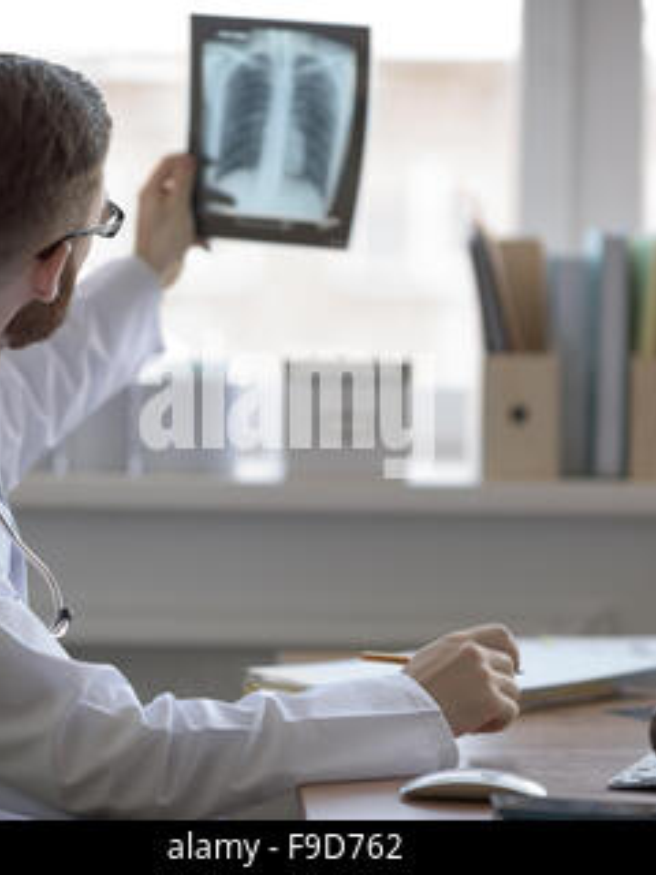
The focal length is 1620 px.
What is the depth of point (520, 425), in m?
2.357
